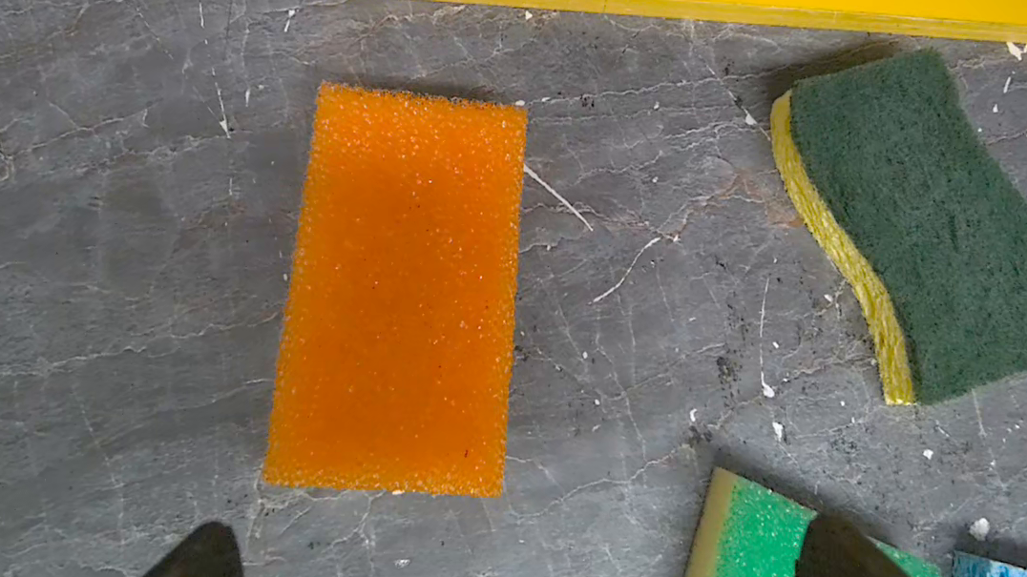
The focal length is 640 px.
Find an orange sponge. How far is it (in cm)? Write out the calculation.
Location: (393, 367)
Endpoints: (291, 282), (512, 309)
Size in pixels = sqrt((512 - 291)^2 + (309 - 282)^2) = 223 px
True size: about 6.7 cm
Distance = focal length * true size / size in pixels = 640 * 6.7 / 223 = 19.2 cm
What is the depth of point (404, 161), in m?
0.205
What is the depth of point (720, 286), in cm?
22.9
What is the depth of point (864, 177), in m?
0.221
